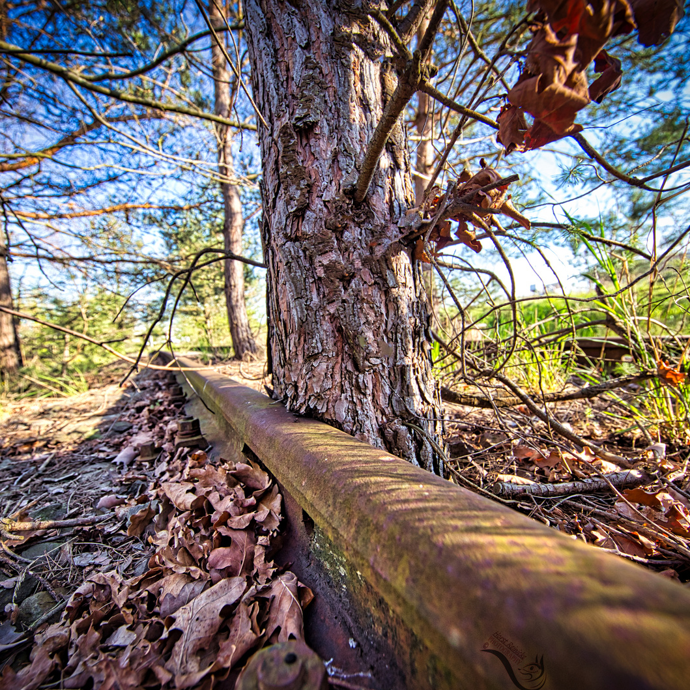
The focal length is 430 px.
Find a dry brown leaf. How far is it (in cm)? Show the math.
Location: (200, 630)
Endpoints: (175, 685), (230, 577)
Size in the image = √((230 - 175)² + (685 - 577)²) = 121 px
True size ≈ 8.2 cm
Distance = focal length × true size / size in the image = 430 × 8.2 / 121 = 29.1 cm
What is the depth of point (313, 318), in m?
0.42
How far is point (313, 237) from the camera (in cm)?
41.6
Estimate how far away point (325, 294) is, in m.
0.41
